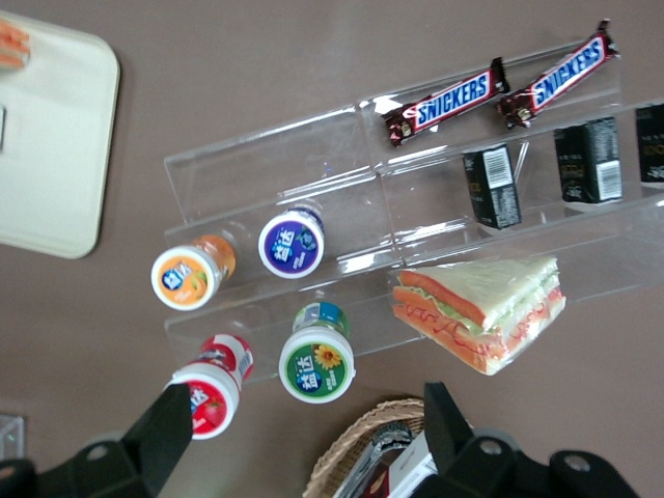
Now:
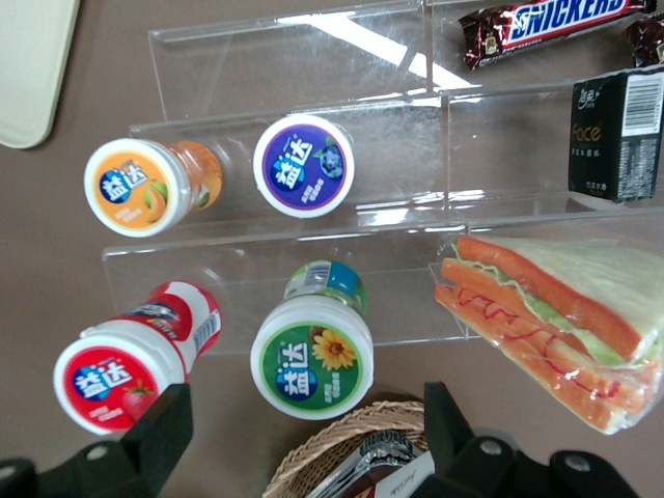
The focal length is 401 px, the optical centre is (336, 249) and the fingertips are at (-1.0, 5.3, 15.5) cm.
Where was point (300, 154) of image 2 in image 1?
[287, 239]
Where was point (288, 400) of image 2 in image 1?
[307, 393]
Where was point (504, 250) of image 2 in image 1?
[424, 276]
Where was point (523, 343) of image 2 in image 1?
[443, 333]
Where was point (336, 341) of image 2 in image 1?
[328, 351]
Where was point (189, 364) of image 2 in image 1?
[239, 385]
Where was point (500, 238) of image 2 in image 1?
[424, 267]
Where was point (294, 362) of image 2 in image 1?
[305, 368]
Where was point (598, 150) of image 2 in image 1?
[481, 197]
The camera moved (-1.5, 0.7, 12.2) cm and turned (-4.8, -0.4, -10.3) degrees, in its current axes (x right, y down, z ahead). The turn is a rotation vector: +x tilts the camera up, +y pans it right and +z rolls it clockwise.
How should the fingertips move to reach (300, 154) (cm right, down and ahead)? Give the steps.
Match in image 1: (287, 239)
Lens distortion: small
With the camera's turn undone = (287, 239) rotated by (4.8, 0.4, 10.3) degrees = (295, 197)
Parallax in y = 197 - 154 = 43 px
Pixels from centre = 197 - 249 = -52 px
Depth = (focal length × move down - pixels from centre × move ahead) / parallax = (401 × 0.7 - (-52) × 12.2) / 43 = (280.7 - (-634.4)) / 43 = 915.1 / 43 = 21.3 cm
Right of the camera = (x - centre x) × depth / focal length = (300 - 336) × 21.3 / 401 = -1.9 cm
Down from the camera = (y - centre y) × depth / focal length = (154 - 249) × 21.3 / 401 = -5.0 cm
Offset = (right, down, depth) - fingertips = (-1.9, -5.0, 21.3) - (-1.0, 5.3, 15.5) = (-0.9, -10.3, 5.8) cm
Would the fingertips close on that exact spot? no
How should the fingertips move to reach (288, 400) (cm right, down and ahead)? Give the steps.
Match in image 1: (307, 393)
Lens distortion: small
With the camera's turn undone = (307, 393) rotated by (4.8, 0.4, 10.3) degrees = (289, 349)
Parallax in y = 349 - 400 = -51 px
Pixels from centre = 349 - 249 = 100 px
Depth = (focal length × move down - pixels from centre × move ahead) / parallax = (401 × 0.7 - 100 × 12.2) / (-51) = (280.7 - 1220) / (-51) = -939.3 / (-51) = 18.4 cm
Right of the camera = (x - centre x) × depth / focal length = (288 - 336) × 18.4 / 401 = -2.2 cm
Down from the camera = (y - centre y) × depth / focal length = (400 - 249) × 18.4 / 401 = 6.9 cm
Offset = (right, down, depth) - fingertips = (-2.2, 6.9, 18.4) - (-1.0, 5.3, 15.5) = (-1.2, 1.6, 2.9) cm
Would the fingertips close on that exact spot? no
